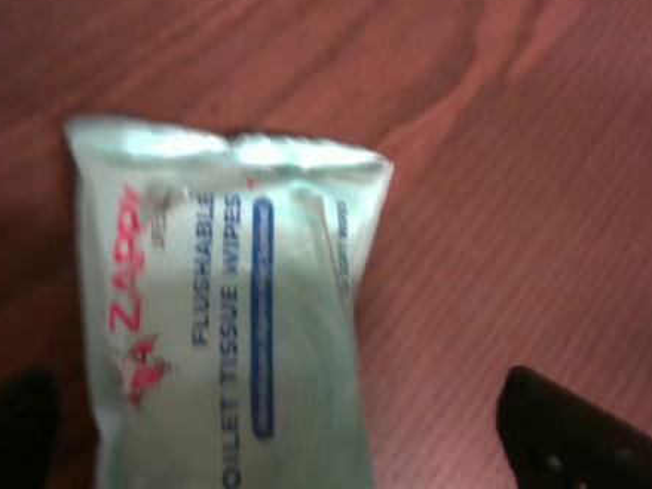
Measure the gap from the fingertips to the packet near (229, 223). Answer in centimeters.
3 cm.
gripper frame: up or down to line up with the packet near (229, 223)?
Up.
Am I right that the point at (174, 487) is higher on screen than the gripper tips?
No.
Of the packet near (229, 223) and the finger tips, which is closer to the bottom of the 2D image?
The finger tips.
